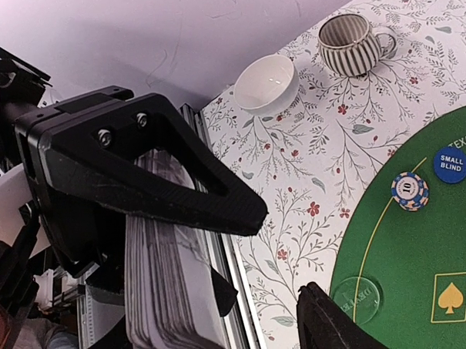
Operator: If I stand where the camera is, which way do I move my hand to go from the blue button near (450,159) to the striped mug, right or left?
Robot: Left
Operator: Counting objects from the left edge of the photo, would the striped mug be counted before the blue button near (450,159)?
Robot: Yes
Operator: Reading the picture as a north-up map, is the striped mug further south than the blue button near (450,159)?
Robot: No
